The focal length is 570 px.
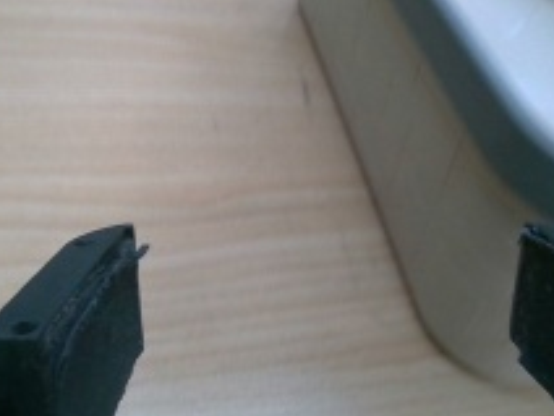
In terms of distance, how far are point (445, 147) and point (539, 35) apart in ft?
0.70

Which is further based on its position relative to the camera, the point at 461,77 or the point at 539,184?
the point at 461,77

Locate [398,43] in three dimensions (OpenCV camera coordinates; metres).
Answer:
(0.038, -0.052, 0.180)

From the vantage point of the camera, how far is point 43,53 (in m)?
0.26

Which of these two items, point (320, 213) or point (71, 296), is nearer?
point (71, 296)

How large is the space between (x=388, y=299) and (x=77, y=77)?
16.5 cm

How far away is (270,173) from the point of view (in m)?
0.23

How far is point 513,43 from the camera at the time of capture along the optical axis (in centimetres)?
31.6

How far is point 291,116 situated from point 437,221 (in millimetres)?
105

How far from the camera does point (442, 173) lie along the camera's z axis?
6.25 inches

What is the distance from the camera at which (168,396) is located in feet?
0.53

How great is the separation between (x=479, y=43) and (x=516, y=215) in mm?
42

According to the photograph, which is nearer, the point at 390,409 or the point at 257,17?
the point at 390,409

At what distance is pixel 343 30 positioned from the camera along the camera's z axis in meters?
0.23

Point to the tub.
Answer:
(552, 111)

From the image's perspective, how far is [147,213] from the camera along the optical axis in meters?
0.20

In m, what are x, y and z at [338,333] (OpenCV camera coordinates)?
(0.020, 0.041, 0.183)

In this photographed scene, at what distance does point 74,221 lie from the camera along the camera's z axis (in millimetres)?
198
